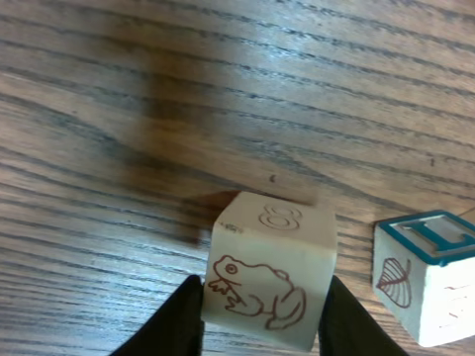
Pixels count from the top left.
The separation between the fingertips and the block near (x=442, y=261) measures 6 cm.
